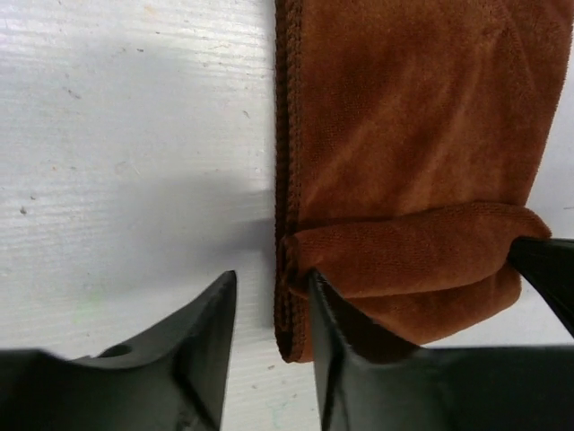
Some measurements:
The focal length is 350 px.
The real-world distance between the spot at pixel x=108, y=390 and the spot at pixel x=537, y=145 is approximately 0.222 m.
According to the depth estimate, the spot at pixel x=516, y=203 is 0.201 m from the camera.
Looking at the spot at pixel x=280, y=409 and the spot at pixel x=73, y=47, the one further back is the spot at pixel x=280, y=409.
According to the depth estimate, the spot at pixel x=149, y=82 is 0.132 m from the camera.
